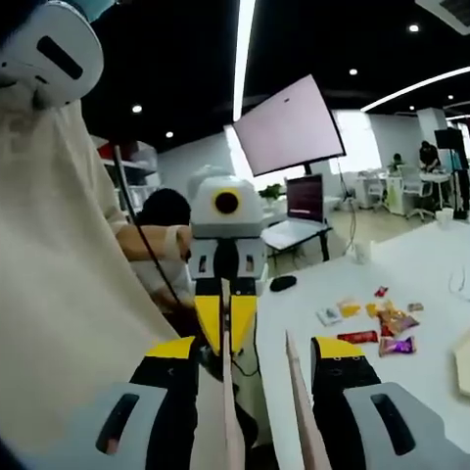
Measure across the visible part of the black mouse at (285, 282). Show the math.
Real size ≈ 9.5 cm
Endpoints: (270, 286), (296, 280)
Size in pixels = √((296 − 270)² + (286 − 280)²) = 27 px
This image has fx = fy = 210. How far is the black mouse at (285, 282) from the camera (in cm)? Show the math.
Depth = focal length × real size / size in pixels = 210 × 9.5 / 27 = 73.9 cm
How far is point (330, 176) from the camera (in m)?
4.785
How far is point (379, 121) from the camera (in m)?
4.268
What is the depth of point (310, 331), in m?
0.478
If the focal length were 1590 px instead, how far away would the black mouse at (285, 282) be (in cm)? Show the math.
Depth = focal length × real size / size in pixels = 1590 × 9.5 / 27 = 559.4 cm
